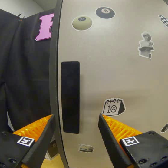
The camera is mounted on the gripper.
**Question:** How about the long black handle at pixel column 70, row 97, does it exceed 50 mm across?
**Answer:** No

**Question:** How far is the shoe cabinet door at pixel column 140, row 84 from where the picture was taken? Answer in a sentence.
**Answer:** Relative to the camera, the shoe cabinet door at pixel column 140, row 84 sits at a depth of 161 mm.

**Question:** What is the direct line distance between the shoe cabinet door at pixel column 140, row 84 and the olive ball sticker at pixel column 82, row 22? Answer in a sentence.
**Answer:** Taking depth into account, the shoe cabinet door at pixel column 140, row 84 and the olive ball sticker at pixel column 82, row 22 are 185 mm apart.

